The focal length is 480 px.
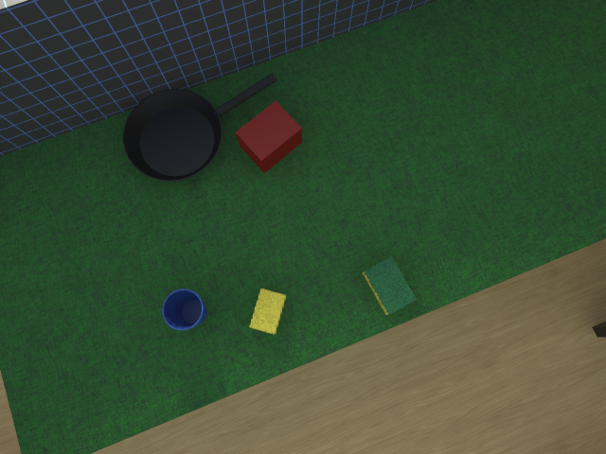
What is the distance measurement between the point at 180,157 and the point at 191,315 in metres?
0.39

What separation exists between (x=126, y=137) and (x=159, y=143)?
0.257 ft

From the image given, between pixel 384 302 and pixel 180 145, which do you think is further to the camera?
pixel 180 145

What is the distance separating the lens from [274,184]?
1.17 metres

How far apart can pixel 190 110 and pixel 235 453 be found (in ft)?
4.21

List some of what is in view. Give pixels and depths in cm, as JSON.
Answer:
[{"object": "box", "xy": [270, 136], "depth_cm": 110.1}, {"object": "cup", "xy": [184, 309], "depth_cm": 109.6}, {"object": "sponge", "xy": [268, 311], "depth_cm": 106.0}]

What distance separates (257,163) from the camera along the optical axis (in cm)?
115.3

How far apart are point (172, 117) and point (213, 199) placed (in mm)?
240

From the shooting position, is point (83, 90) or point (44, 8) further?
point (83, 90)

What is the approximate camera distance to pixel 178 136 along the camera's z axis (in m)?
1.19

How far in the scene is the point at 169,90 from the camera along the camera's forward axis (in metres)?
1.17

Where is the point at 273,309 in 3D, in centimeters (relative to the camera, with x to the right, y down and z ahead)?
(-6.7, 18.5, 106.1)

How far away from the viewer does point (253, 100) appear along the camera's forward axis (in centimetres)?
121.7

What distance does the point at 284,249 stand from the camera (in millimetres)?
1132

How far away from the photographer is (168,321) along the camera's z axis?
99.4cm

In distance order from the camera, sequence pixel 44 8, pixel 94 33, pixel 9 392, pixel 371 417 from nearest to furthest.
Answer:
pixel 44 8
pixel 94 33
pixel 9 392
pixel 371 417

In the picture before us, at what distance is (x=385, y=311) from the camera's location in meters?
1.08

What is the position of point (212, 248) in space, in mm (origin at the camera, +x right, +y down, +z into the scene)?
(-215, 51, 1132)
